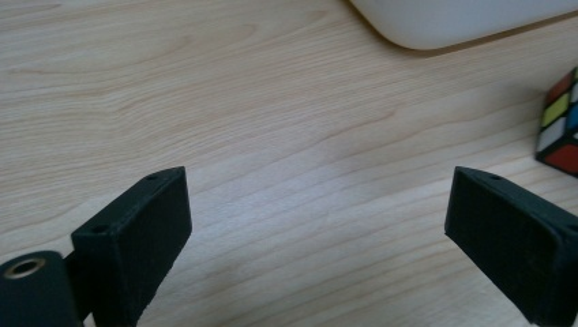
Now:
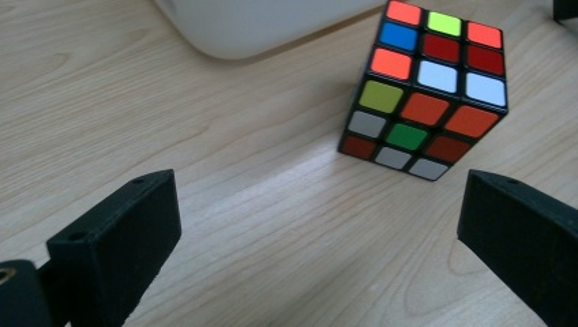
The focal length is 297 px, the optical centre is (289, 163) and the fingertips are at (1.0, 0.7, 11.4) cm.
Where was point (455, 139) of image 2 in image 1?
out of view
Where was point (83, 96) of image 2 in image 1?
[272, 65]
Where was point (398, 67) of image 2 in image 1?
out of view
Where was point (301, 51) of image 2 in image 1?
[483, 50]
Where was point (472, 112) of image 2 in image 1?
out of view
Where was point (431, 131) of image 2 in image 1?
out of view
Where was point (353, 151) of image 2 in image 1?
[559, 163]
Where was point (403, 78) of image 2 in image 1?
out of view
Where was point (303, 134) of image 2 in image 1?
[494, 135]
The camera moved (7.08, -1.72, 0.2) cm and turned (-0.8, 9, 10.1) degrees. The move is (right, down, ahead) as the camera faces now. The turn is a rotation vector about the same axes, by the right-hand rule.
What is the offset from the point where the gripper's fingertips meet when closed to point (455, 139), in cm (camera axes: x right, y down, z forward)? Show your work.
Match in image 1: out of view, so can't triangulate
Depth ≈ 12.9 cm
Right of the camera = (x − centre x) × depth ÷ focal length = (455 − 289) × 12.9 ÷ 297 = 7.2 cm
Down from the camera = (y − centre y) × depth ÷ focal length = (139 − 163) × 12.9 ÷ 297 = -1.0 cm
Offset = (right, down, depth) − fingertips = (7.2, -1.0, 12.9) − (1.0, 0.7, 11.4) = (6.2, -1.7, 1.5) cm
Is that point where the fingertips would close? no
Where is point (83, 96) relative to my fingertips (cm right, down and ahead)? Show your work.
Match in image 1: (272, 65)
Lens distortion: small
Without the rotation = (272, 65) rotated by (0.8, -9, -10.1) degrees = (206, 67)
Disparity in x = 206 − 83 = 123 px
Pixels from centre = 206 − 289 = -83 px
Depth = (focal length × move right − pixels from centre × move ahead) ÷ disparity = (297 × 7.08 − (-83) × 0.2) ÷ 123 = (2102.76 − (-16.6)) ÷ 123 = 2119.36 ÷ 123 = 17.2 cm
Right of the camera = (x − centre x) × depth ÷ focal length = (83 − 289) × 17.2 ÷ 297 = -11.9 cm
Down from the camera = (y − centre y) × depth ÷ focal length = (96 − 163) × 17.2 ÷ 297 = -3.9 cm
Offset = (right, down, depth) − fingertips = (-11.9, -3.9, 17.2) − (1.0, 0.7, 11.4) = (-12.9, -4.6, 5.8) cm
Is that point where the fingertips would close? no
